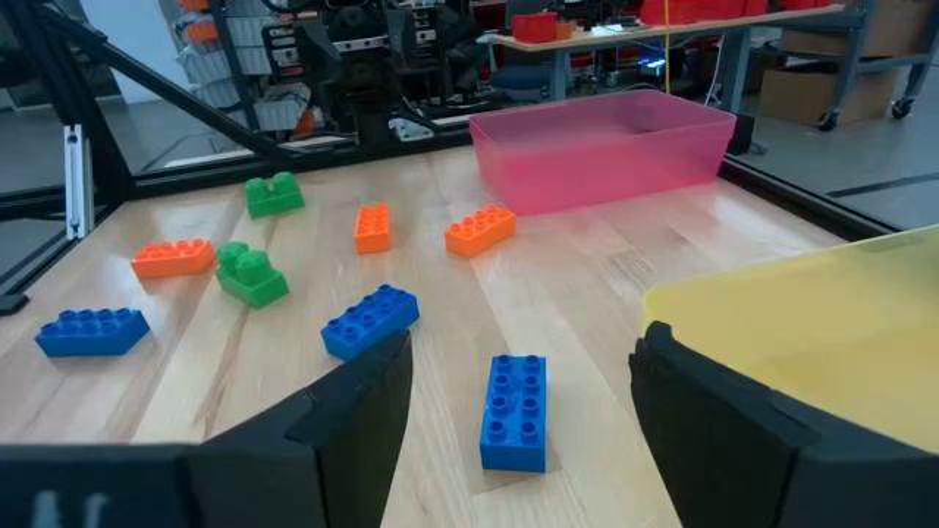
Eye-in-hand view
Cutting a taut straight cable from the camera to each object, which object, the blue block at <514, 434> or the small blue studded plastic brick at <90, 332>, gets the shorter cable? Return JSON. -> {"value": "the blue block"}
Which sideways nudge to the green block at <253, 280> is the risky one with the small blue studded plastic brick at <90, 332> nearby, left or right from the camera's view? Return JSON. -> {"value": "left"}
If this image were rotated 180 degrees, which side of the small blue studded plastic brick at <90, 332> would the gripper be on, left or right? Return JSON. -> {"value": "left"}
If a background remover erased everything farther away than the nearer of the small blue studded plastic brick at <90, 332> and the blue block at <514, 434>, would the small blue studded plastic brick at <90, 332> survive? Return JSON. -> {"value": "no"}
